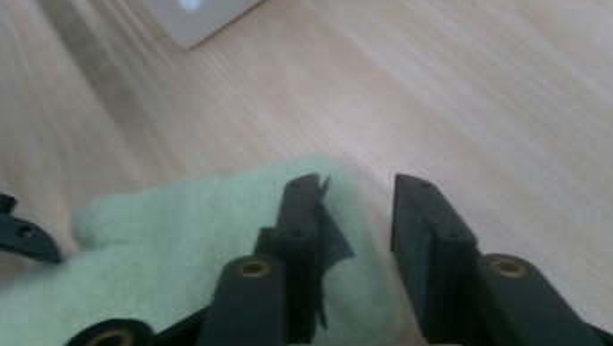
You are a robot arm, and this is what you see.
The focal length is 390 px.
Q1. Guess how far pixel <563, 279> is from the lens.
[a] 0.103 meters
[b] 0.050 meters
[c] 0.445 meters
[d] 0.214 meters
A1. [a]

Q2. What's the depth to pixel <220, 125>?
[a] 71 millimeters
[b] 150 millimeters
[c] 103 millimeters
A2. [b]

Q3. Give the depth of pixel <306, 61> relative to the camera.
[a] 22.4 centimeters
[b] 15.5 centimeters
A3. [b]

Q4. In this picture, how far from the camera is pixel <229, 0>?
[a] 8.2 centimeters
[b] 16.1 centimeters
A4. [b]

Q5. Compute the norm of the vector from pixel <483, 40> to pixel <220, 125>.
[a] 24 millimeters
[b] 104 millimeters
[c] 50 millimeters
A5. [b]

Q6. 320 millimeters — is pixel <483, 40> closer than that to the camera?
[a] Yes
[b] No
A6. [a]

